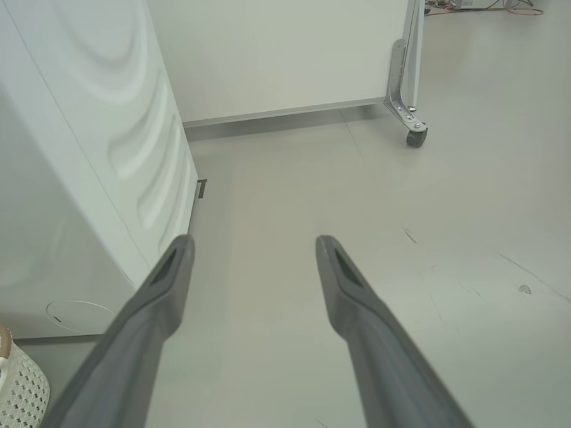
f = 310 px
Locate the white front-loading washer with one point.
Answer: x=29, y=179
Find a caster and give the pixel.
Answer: x=414, y=136
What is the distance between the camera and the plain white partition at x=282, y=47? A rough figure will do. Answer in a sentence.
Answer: The plain white partition at x=282, y=47 sits about 94 cm away.
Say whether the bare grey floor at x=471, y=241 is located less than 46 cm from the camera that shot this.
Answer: No.
